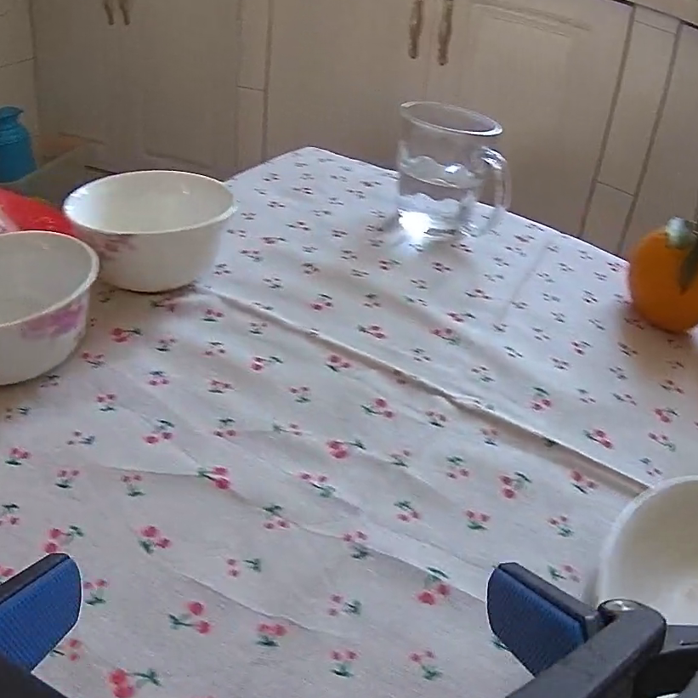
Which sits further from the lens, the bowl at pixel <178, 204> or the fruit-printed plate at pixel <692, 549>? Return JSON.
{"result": "bowl"}
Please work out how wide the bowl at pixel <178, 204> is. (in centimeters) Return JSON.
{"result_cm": 8.9}
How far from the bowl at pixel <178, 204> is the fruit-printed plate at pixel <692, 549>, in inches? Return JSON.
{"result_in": 15.1}
